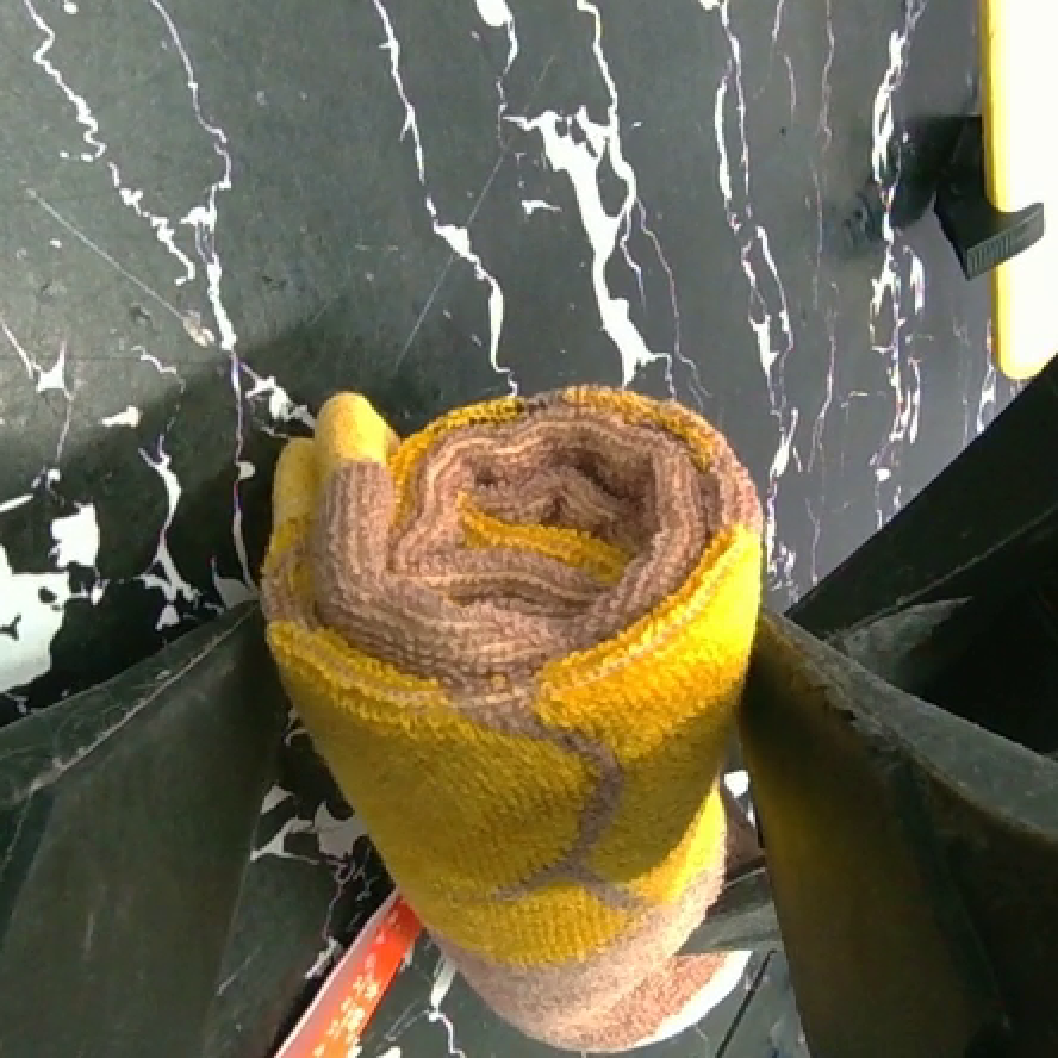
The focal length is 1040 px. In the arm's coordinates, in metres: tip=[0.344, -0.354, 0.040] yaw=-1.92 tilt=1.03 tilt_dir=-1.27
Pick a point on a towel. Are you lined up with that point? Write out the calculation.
Towel: at (511, 570)
Spot straight below the gripper: (356, 578)
Error right in the image: about -0.020 m, after correcting for the viewing angle (in raw pixels, the point is right of the landing spot)
Error up in the image: about 0.020 m
Image right, in the arm's axes = (cos(yaw), sin(yaw)) = (cos(-1.92), sin(-1.92)) = (-0.342, -0.940)
Image up, in the arm's axes = (-sin(yaw), cos(yaw)) = (0.940, -0.342)
Move = error right * image right + error up * image up = -0.020 * (-0.342, -0.940) + 0.020 * (0.940, -0.342) = (0.026, 0.012) m
Target = tip + move = (0.344, -0.354) + (0.026, 0.012) = (0.370, -0.342) m
Distance to move = sqrt(0.026^2 + 0.012^2) = 0.029 m
Lined up (within 0.02 m)? 0.029 >= 0.02, so no
